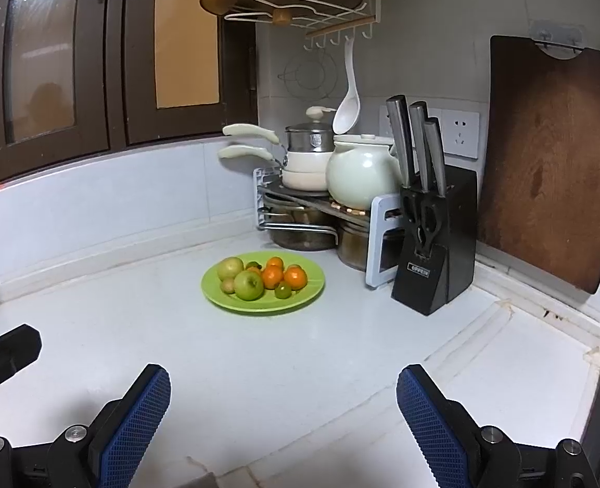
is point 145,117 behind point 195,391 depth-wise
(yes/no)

yes

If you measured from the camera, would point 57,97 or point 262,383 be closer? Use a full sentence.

The nearer to the camera, of point 57,97 and point 262,383, is point 262,383.

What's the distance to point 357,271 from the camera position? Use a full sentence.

The camera is separated from point 357,271 by 63.9 cm.

